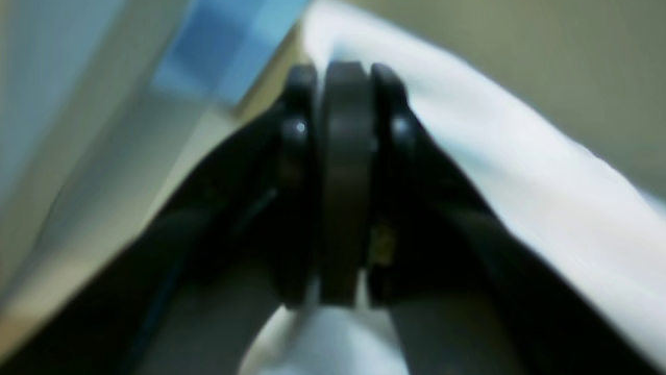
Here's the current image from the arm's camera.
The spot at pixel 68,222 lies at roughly 0.45 m from the camera.
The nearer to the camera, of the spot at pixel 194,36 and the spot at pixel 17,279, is the spot at pixel 17,279.
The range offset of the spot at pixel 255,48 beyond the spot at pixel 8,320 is 0.28 m.
